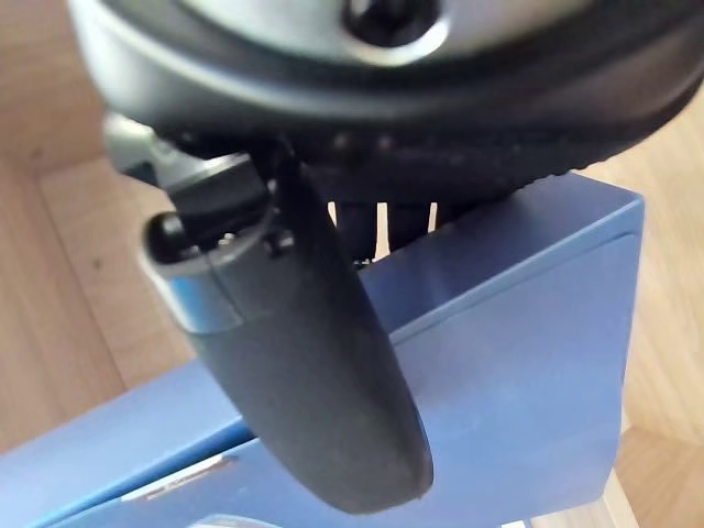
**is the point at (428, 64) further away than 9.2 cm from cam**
no

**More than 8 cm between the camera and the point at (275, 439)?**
no

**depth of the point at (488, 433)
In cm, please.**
13.3

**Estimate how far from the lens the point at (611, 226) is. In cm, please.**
9.4

